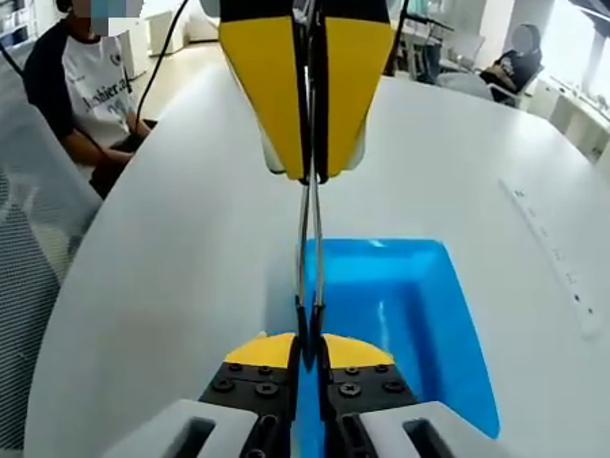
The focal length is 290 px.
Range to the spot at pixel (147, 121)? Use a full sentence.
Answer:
The distance between the camera and the spot at pixel (147, 121) comes out to 84.1 centimetres.
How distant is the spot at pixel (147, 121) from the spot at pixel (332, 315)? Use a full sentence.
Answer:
Measured in 3D, the distance from the spot at pixel (332, 315) to the spot at pixel (147, 121) is 95.0 centimetres.
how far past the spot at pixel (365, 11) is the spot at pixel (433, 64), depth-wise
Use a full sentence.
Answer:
Subtracting the depth of the spot at pixel (365, 11) from that of the spot at pixel (433, 64) gives 208.4 centimetres.
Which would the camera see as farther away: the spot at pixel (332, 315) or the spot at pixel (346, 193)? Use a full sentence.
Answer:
As for the spot at pixel (332, 315) and the spot at pixel (346, 193), the farther away is the spot at pixel (346, 193).
